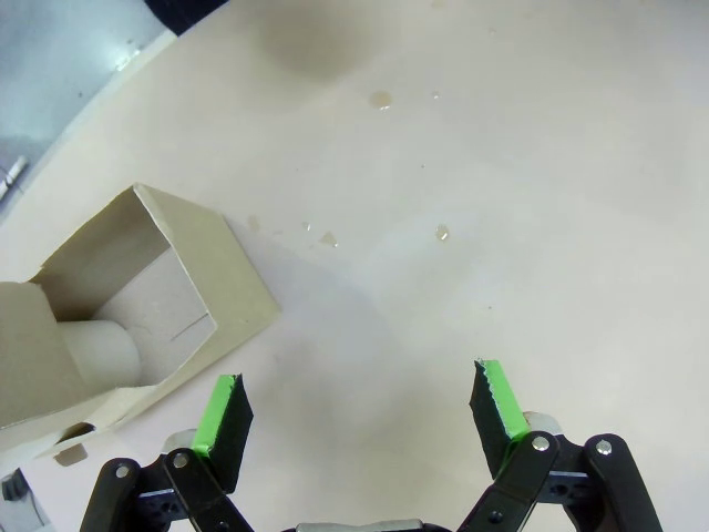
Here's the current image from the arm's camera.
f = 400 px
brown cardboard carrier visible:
yep
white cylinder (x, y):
(101, 350)
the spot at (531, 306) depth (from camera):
231mm
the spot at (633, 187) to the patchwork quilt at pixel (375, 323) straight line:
no patchwork quilt in view
